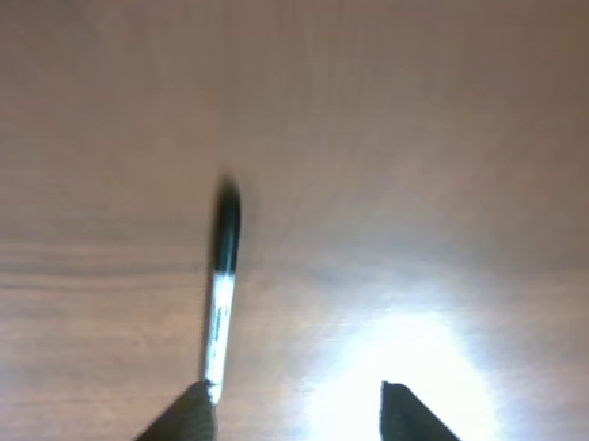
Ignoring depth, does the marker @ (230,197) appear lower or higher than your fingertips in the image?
Higher
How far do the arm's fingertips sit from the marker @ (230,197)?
Approx. 17.1 centimeters
